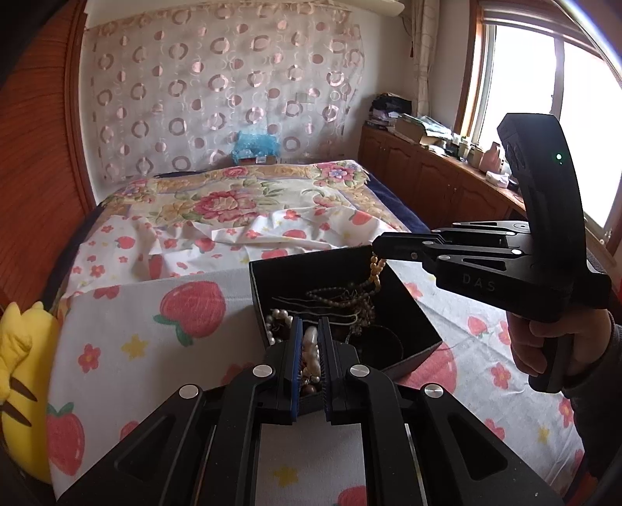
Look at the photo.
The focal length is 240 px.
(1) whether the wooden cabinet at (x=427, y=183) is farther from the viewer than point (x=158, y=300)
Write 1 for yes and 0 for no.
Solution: 1
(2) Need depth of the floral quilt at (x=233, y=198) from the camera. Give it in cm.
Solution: Roughly 99.6 cm
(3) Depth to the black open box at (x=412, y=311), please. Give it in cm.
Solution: Roughly 19.3 cm
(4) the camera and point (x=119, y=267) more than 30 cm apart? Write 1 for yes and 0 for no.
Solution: 1
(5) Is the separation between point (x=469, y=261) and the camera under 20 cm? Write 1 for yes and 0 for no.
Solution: 1
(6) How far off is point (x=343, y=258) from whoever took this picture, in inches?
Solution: Roughly 9.3 in
